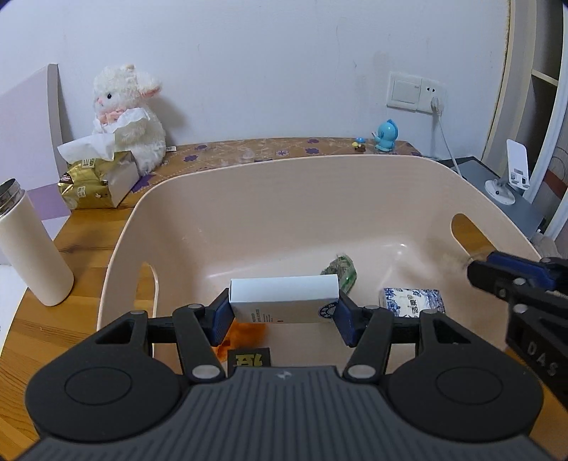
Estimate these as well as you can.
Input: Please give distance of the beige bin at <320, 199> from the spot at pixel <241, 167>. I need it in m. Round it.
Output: 0.08 meters
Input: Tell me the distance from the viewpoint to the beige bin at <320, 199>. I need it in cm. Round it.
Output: 26 centimeters
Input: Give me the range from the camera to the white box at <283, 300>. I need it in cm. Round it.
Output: 13 centimeters
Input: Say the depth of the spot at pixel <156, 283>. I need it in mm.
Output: 190 millimeters
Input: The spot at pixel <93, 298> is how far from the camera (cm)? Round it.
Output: 24 centimeters
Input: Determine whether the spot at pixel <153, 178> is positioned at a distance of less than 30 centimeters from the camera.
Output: Nope
